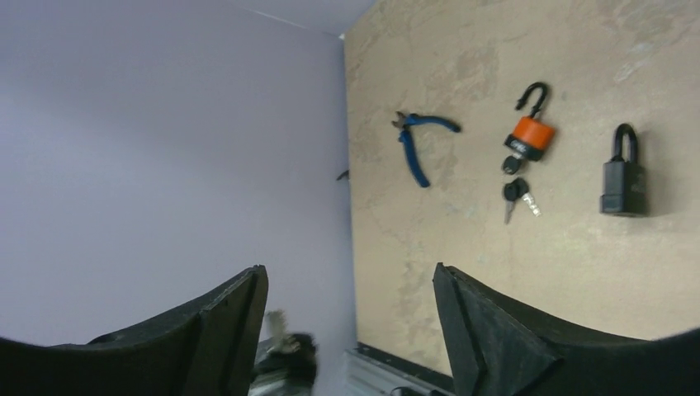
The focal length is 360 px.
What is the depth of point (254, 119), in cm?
74.0
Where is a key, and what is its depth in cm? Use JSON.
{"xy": [523, 187], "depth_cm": 44.6}
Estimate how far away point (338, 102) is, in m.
0.853
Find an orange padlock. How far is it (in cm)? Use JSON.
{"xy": [528, 140], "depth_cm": 42.3}
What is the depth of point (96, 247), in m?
0.576
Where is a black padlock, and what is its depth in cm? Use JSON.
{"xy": [623, 200], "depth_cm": 31.2}
